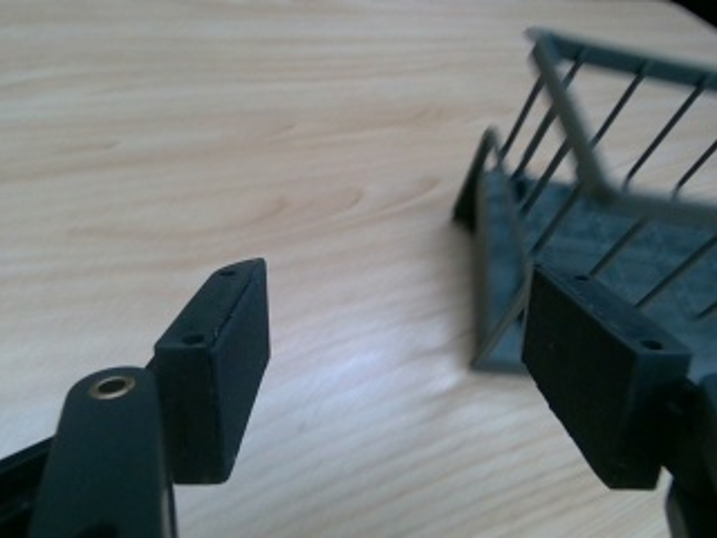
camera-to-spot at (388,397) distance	7.8 inches
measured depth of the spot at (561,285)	3.5 inches
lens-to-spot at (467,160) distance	11.9 inches
